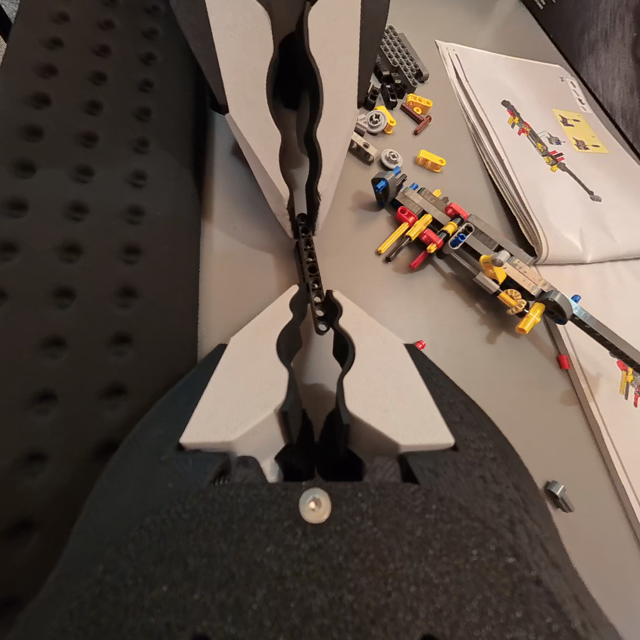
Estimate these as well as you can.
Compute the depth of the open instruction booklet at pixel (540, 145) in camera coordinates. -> 26.6 centimetres.
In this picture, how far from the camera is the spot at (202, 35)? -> 11.0 centimetres.
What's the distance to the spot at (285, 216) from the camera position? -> 14.9 centimetres.
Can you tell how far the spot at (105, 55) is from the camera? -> 15.4 centimetres.
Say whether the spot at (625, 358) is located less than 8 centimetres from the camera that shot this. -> No.
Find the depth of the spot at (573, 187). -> 25.0 centimetres.
